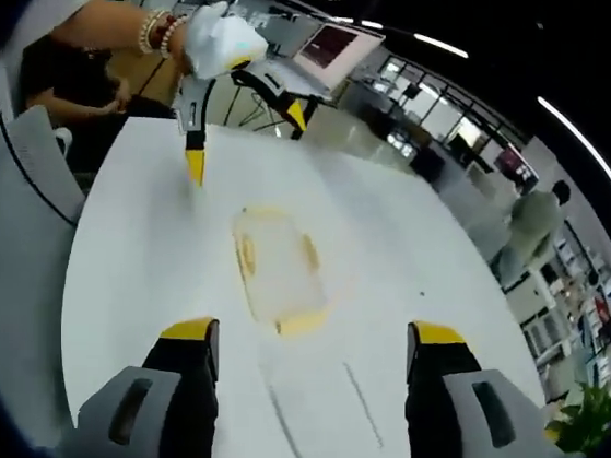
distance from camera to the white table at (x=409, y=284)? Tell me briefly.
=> Approximately 42.5cm.
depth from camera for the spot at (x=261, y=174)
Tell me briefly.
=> 45.0cm.
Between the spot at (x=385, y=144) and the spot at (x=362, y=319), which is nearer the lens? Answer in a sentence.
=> It's the spot at (x=362, y=319).
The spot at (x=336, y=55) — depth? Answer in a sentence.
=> That's 54.0cm.
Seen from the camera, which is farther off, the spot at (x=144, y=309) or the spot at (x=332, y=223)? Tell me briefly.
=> The spot at (x=332, y=223), by depth.
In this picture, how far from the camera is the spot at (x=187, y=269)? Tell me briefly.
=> Approximately 25.6cm.
